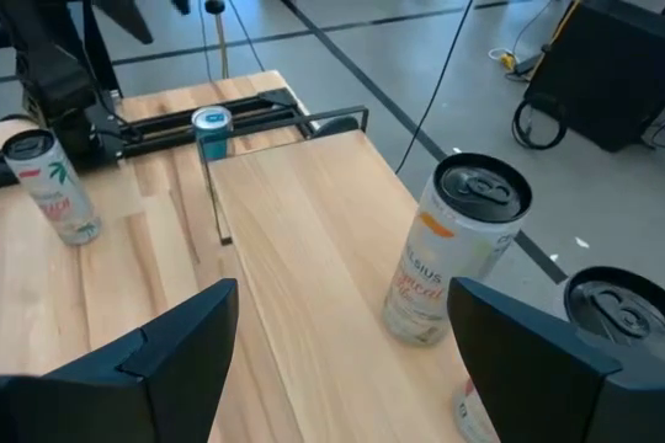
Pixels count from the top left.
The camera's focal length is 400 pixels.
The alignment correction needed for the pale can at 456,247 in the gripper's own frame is 2.8 inches to the right and 1.4 inches down.
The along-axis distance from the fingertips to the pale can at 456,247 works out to 4.3 inches.
